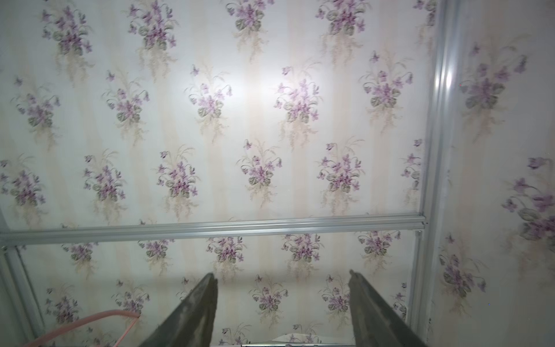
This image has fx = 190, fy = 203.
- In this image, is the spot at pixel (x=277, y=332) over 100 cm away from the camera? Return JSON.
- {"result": false}
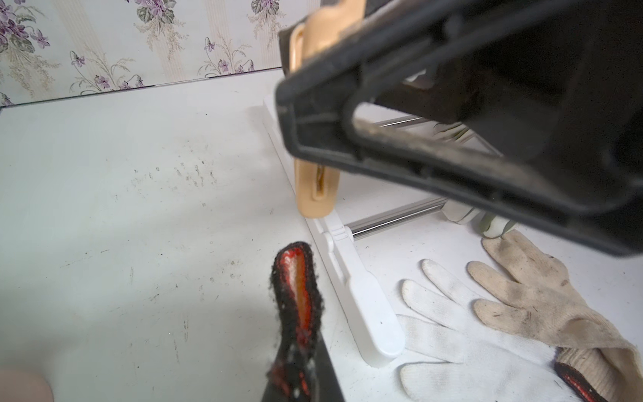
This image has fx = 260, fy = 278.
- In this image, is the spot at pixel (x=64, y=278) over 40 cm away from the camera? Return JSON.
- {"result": false}
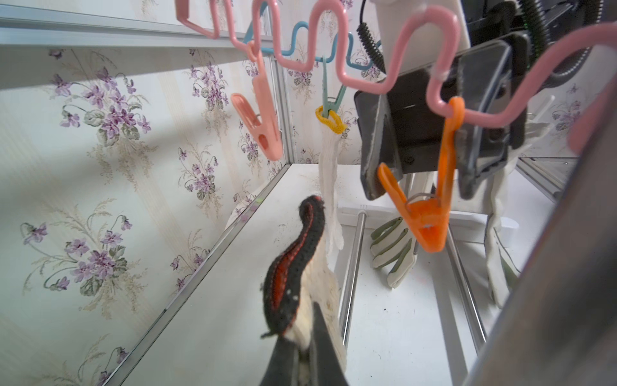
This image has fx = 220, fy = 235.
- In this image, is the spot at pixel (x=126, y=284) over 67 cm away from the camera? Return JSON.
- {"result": false}
